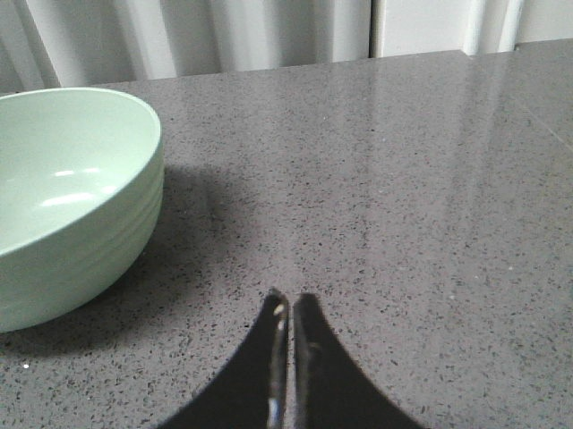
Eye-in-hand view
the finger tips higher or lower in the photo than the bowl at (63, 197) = lower
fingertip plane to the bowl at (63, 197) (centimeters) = 24.0
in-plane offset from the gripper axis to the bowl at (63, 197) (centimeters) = 18.0 to the left; 4.8 down
